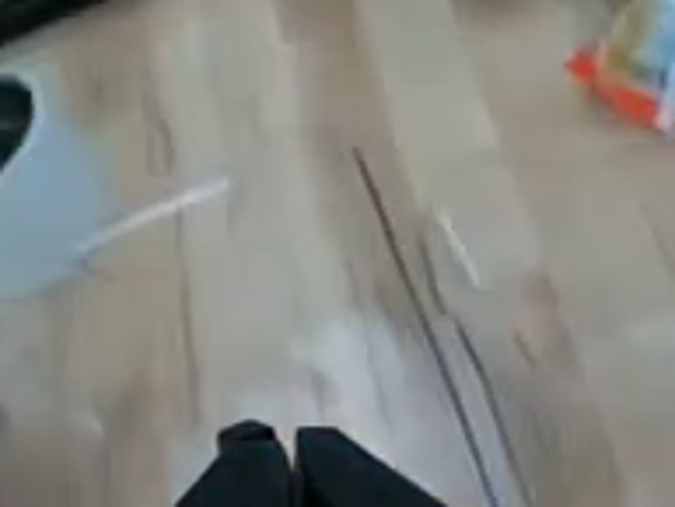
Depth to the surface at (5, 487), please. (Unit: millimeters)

511

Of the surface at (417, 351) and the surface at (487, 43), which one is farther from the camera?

surface at (487, 43)

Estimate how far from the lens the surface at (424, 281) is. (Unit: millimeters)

507

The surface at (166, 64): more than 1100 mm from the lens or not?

no

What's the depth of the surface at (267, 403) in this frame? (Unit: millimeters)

496

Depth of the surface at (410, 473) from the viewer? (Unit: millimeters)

455

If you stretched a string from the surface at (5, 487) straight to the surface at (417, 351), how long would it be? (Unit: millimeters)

201

